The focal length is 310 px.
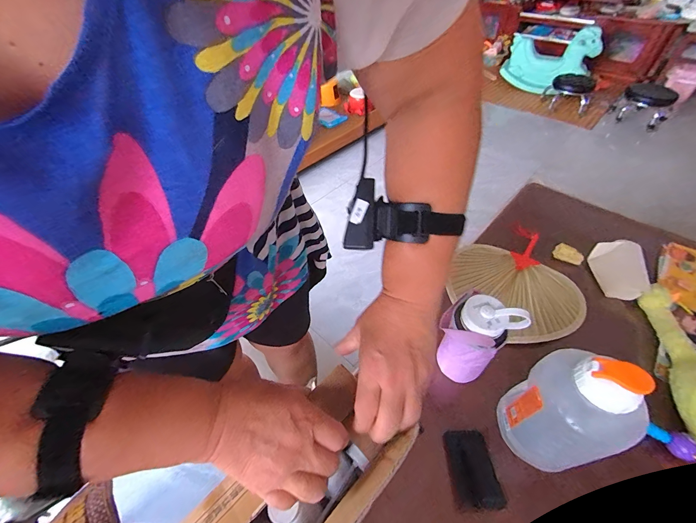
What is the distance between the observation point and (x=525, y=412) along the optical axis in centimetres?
43.7

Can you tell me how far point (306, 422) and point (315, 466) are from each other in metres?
0.039

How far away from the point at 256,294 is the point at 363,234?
22.5 cm

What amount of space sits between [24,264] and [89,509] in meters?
0.647

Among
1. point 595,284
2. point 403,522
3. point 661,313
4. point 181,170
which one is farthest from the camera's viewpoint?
point 595,284

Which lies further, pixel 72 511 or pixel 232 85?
pixel 72 511

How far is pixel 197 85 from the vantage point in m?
0.163

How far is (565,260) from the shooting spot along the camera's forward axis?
0.753 m

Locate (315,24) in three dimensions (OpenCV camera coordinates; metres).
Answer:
(-0.018, -0.126, 0.164)

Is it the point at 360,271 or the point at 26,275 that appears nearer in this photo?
the point at 26,275

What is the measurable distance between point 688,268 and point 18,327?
1131 millimetres

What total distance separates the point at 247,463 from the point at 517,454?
1.479ft

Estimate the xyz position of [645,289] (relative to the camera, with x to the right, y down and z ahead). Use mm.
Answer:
(632, 60, 655)

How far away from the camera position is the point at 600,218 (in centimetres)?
81.8

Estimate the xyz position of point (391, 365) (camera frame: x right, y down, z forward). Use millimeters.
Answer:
(40, 96, 286)

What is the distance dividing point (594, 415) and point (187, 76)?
1.905 ft

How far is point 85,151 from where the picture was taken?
0.501 feet

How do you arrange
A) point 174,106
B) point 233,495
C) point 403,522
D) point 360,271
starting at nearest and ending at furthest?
point 174,106, point 233,495, point 403,522, point 360,271

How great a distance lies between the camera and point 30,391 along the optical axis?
0.659 ft

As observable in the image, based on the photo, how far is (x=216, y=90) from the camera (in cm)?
16.8

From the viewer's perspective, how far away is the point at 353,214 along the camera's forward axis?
0.993 ft

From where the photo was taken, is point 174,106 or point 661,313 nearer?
point 174,106

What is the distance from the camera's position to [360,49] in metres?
0.195
